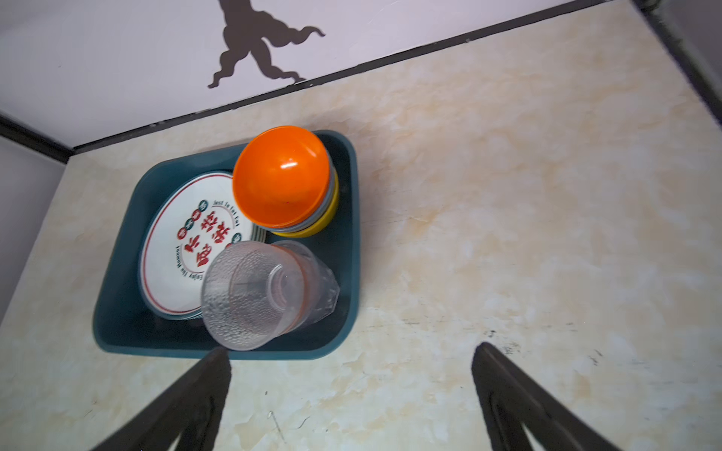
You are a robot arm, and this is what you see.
Say whether the arm needs to shift left or right to align with the dark teal plastic bin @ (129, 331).
Answer: left
Along the approach direction, how far must the gripper still advance to reach the orange bowl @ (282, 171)? I need it in millimeters.
Answer: 233 mm
If you want to line up with the orange bowl, is it a left or a right move?
Answer: left
What's the z-distance of the dark teal plastic bin from the camera? I need it in millimeters.
Answer: 339 mm
